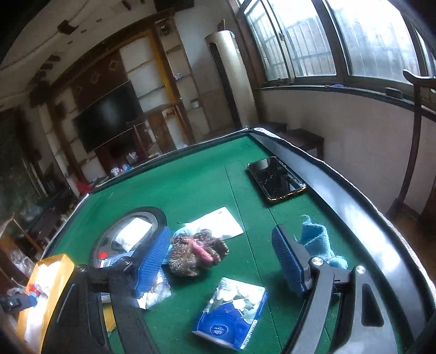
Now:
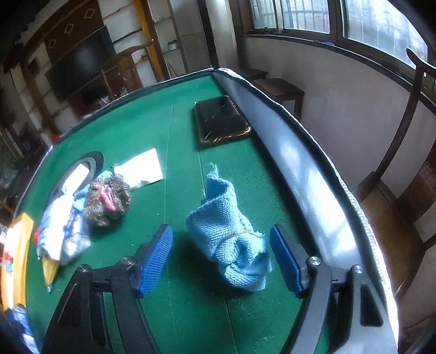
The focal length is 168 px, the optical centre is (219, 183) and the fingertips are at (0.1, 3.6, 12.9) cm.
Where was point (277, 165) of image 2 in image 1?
[338, 215]
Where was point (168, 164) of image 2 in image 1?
[243, 220]
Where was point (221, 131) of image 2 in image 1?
[283, 189]
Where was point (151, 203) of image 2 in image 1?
[237, 253]
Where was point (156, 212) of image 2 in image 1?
[246, 260]
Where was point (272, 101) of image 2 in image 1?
[313, 158]
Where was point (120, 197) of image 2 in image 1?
[216, 249]
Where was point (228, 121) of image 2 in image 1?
[286, 180]
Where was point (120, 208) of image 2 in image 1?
[218, 258]
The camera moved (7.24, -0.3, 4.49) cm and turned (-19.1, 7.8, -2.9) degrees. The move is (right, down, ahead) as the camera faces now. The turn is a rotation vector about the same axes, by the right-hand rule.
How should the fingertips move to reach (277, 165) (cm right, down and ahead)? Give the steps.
Match in image 1: (338, 215)
Lens distortion: too large to triangulate
Estimated depth ≈ 17.9 cm
Right of the camera ≈ 6.5 cm
Down from the camera ≈ -2.0 cm
From the fingertips = (right, down, depth) - fingertips = (6.5, -2.0, 17.9) - (0.1, 3.6, 12.9) = (6.4, -5.6, 5.0) cm
Between the fingers? no
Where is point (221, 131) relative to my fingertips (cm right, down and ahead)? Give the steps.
Match in image 1: (283, 189)
Lens distortion: too large to triangulate
Estimated depth ≈ 23.6 cm
Right of the camera ≈ 0.3 cm
Down from the camera ≈ -7.6 cm
From the fingertips = (right, down, depth) - fingertips = (0.3, -7.6, 23.6) - (0.1, 3.6, 12.9) = (0.2, -11.2, 10.7) cm
Between the fingers? no
